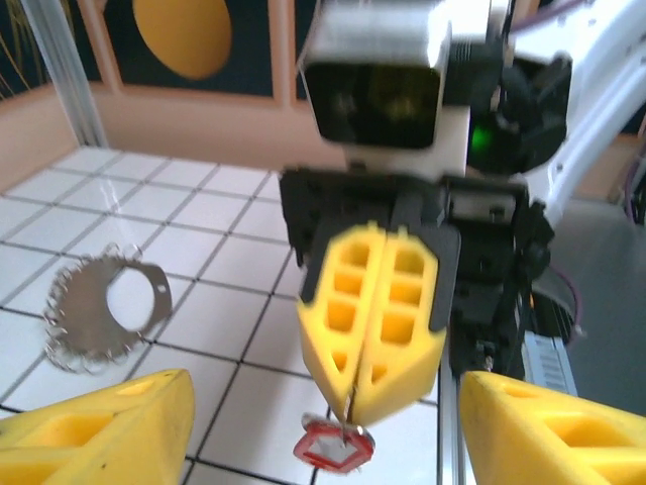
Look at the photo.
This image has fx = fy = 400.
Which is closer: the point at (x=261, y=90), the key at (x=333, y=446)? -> the key at (x=333, y=446)
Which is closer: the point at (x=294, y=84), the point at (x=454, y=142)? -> the point at (x=454, y=142)
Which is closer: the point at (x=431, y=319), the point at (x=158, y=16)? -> the point at (x=431, y=319)
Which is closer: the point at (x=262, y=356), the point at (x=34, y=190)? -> the point at (x=262, y=356)
